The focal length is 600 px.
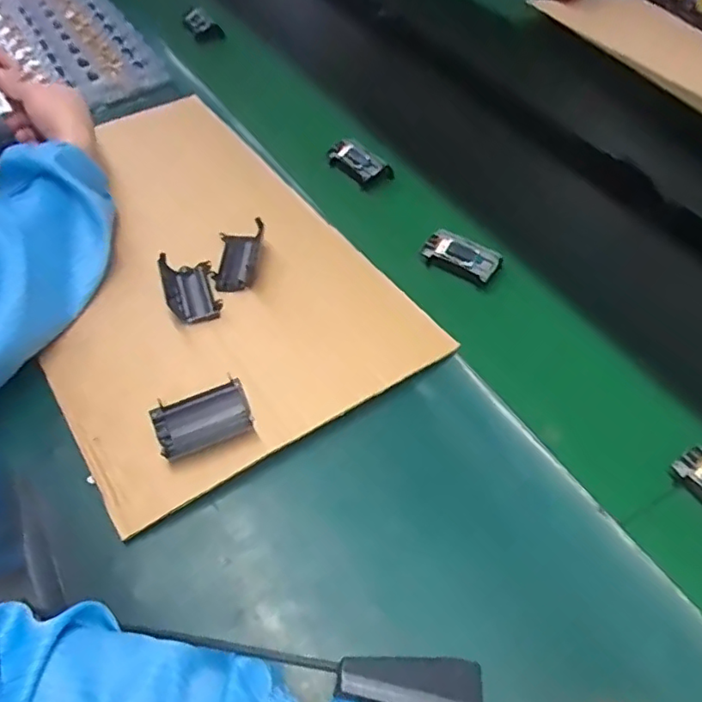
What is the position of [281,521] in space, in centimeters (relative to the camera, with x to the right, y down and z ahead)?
(-4.8, 11.9, 40.9)

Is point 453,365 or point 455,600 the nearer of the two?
point 455,600

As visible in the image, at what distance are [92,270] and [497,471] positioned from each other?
39.4cm

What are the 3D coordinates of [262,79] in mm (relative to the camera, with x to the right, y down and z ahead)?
(-164, -500, 1123)

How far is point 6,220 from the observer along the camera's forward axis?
1.631 ft

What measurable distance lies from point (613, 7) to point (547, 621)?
1.127 m

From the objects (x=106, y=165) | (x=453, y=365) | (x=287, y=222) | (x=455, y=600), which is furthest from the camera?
(x=106, y=165)

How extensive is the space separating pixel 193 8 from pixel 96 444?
2.574 feet

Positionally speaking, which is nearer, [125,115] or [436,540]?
[436,540]

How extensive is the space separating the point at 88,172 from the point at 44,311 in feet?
0.542

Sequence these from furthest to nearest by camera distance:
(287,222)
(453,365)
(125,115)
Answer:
(125,115)
(287,222)
(453,365)

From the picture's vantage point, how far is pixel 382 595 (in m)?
0.386

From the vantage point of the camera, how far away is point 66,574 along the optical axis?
1.311 ft

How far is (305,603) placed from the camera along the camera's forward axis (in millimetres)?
374

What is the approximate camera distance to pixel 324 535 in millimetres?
403

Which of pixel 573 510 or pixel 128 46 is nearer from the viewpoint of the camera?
pixel 573 510

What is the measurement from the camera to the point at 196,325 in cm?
52.3

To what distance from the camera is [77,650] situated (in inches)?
11.72

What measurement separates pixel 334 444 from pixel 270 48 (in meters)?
0.914

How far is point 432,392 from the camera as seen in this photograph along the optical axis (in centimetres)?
47.6

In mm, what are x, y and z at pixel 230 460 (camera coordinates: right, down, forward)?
(-87, 80, 428)

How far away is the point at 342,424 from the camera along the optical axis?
461 mm

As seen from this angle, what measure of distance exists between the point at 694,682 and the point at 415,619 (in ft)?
0.544
